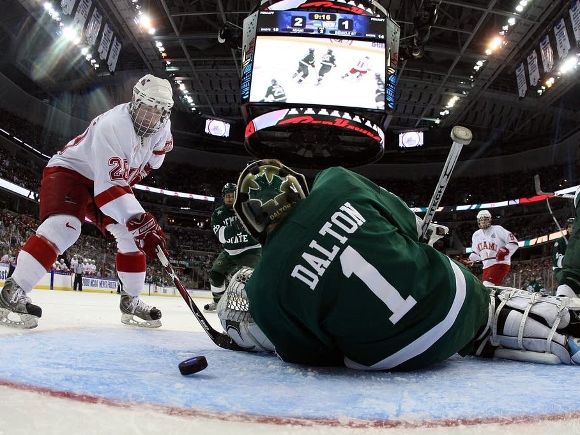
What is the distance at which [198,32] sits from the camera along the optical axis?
15.7 metres

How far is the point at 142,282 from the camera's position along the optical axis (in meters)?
2.99

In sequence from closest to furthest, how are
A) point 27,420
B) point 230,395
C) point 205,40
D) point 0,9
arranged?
1. point 27,420
2. point 230,395
3. point 0,9
4. point 205,40

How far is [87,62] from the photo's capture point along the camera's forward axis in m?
17.4

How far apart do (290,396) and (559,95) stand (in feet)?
67.2

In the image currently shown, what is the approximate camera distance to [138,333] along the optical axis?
234cm

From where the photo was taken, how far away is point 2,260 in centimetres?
1124

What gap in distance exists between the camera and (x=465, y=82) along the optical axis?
57.7ft

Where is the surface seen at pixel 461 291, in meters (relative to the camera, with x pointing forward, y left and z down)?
(1.37, -0.51, 0.22)

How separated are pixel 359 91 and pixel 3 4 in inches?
439

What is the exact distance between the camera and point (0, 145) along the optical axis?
18286 millimetres

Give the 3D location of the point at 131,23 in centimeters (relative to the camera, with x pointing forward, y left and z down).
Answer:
(1446, 495, -604)

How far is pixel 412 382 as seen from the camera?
1.24 metres

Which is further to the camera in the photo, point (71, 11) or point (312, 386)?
point (71, 11)

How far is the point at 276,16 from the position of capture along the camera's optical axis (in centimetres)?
1048

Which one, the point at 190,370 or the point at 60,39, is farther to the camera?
the point at 60,39

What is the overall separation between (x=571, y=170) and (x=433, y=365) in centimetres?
2258

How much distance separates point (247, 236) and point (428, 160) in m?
22.9

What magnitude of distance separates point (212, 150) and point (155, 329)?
24110 mm

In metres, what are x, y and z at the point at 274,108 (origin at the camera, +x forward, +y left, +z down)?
(11.79, 0.38, -2.78)

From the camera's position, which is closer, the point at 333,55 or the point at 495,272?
the point at 495,272

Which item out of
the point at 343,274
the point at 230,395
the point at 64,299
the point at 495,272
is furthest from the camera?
the point at 495,272

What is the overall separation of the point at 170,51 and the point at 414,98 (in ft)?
32.3
